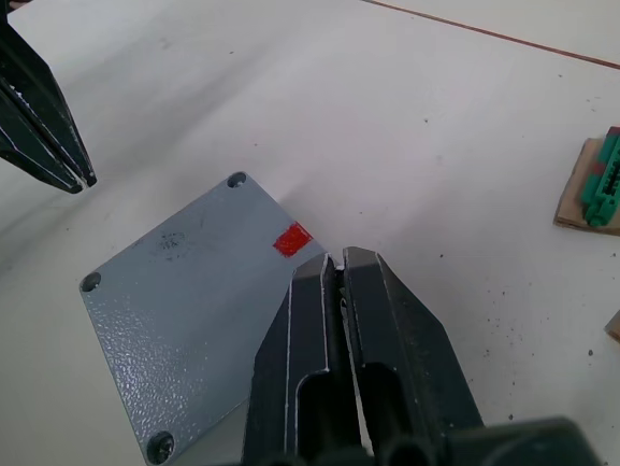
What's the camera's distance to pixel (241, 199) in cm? approx. 14.6 cm
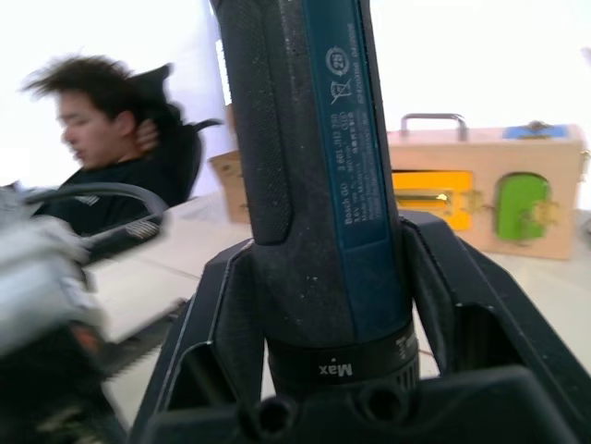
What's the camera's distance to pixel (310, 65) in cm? approx. 6.9 cm
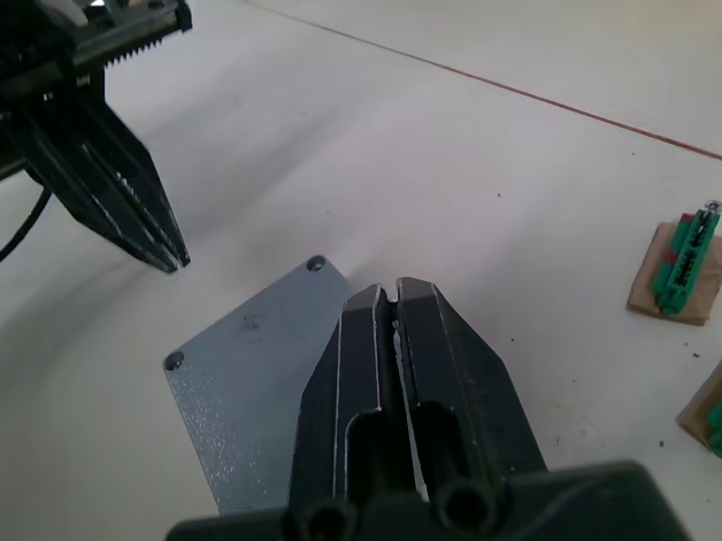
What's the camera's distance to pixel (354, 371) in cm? approx. 7.1 cm
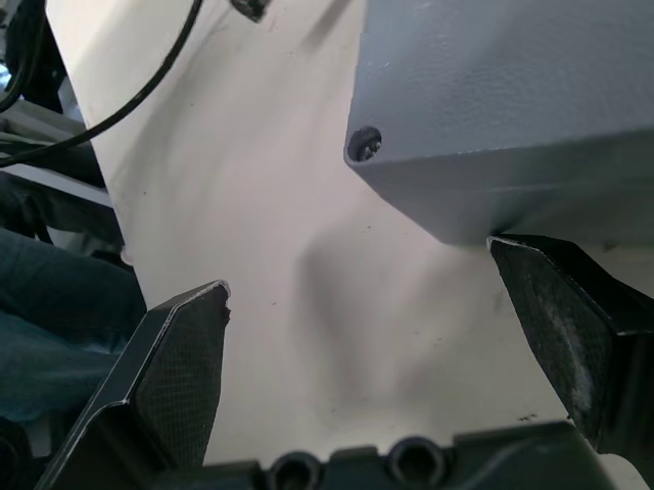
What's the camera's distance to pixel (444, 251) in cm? approx. 12.3 cm
